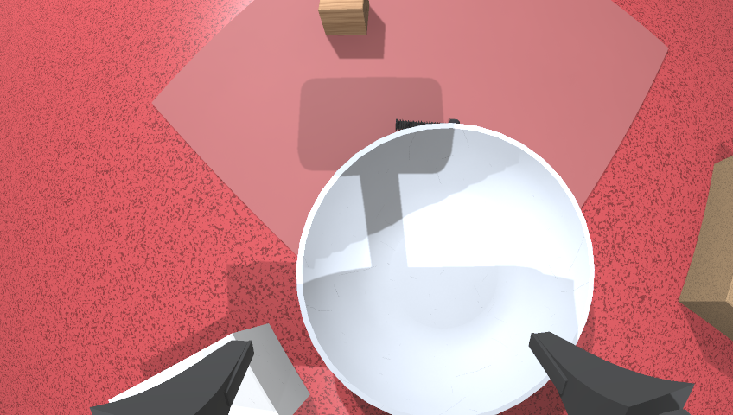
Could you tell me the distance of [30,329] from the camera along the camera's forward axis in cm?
23.4

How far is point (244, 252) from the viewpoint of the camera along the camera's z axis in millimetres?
229

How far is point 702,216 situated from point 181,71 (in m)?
0.42

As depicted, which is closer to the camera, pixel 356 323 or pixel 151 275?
pixel 356 323

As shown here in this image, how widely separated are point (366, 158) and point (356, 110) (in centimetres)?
6.0

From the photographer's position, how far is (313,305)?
0.18 m

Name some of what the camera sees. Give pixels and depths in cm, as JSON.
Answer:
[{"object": "bowl", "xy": [442, 271], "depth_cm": 21.0}, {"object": "block", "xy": [260, 383], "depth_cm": 16.1}]

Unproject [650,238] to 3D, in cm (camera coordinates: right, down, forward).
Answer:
(19.4, 2.1, 20.5)

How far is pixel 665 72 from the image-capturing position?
8.95 inches

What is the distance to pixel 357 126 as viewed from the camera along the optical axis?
23.7 centimetres

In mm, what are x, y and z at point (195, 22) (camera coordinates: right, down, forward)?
(-148, -160, 274)

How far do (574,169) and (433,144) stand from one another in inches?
3.99

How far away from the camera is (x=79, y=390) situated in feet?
0.72

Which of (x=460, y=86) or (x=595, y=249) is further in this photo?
(x=460, y=86)

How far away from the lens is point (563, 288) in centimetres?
18.2

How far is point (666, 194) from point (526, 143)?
0.12m

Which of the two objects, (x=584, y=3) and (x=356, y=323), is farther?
(x=584, y=3)

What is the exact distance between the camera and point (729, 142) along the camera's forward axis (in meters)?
0.21
